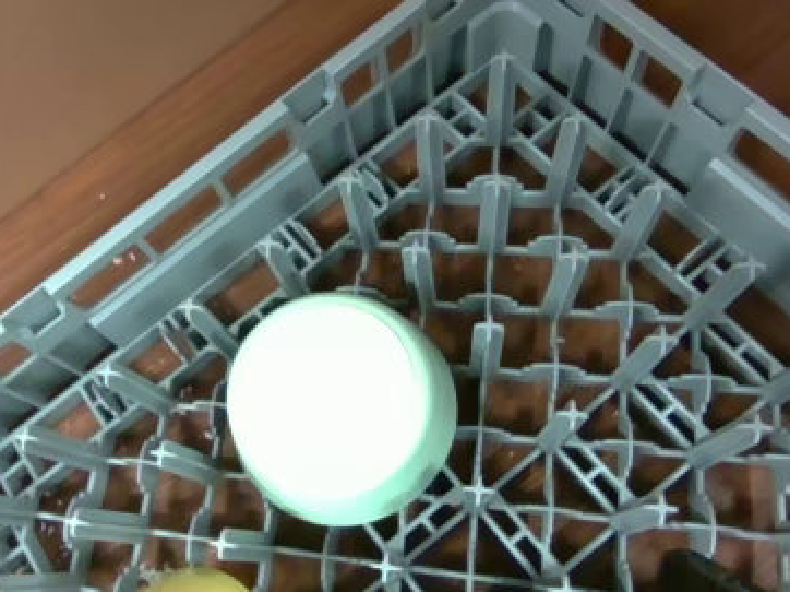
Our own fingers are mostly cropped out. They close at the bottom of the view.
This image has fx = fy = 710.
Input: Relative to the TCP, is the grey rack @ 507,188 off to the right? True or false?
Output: True.
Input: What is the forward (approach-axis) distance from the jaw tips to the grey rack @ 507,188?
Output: 32.2 cm or so.
